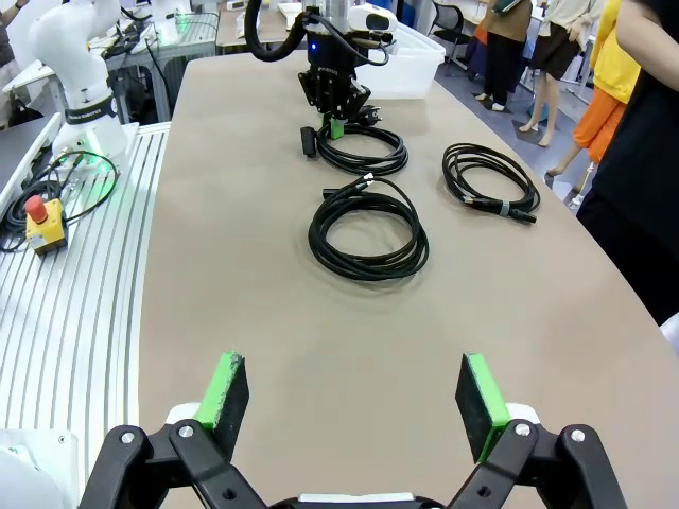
How far into the scene is the surface at (x=276, y=448), counting from the camera? Measure in cm.
27.3 cm
At what distance from the camera does the surface at (x=112, y=213) appear? Measure in cm.
66.0 cm
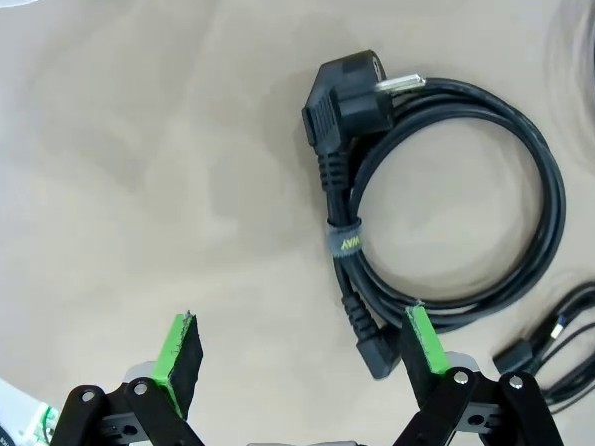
How far into the scene is the surface at (x=106, y=109), counting from the camera? Measure in cm.
17.2 cm
At what distance from the camera does the surface at (x=374, y=44) appear? Measure in cm.
16.5 cm
